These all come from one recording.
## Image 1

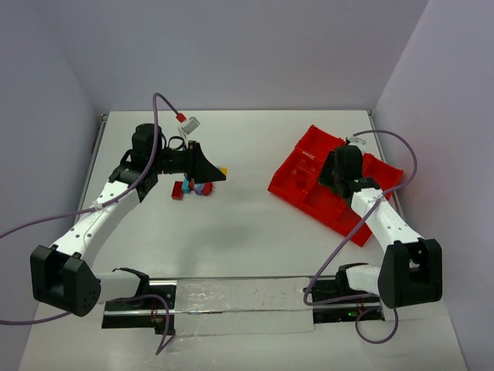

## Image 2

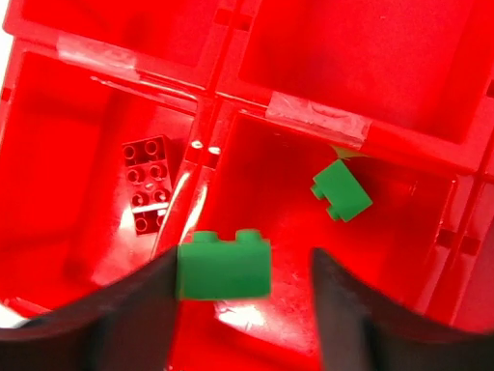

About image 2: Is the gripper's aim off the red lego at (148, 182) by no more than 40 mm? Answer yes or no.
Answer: no
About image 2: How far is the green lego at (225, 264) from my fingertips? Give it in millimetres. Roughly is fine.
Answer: The gap is 23 mm.
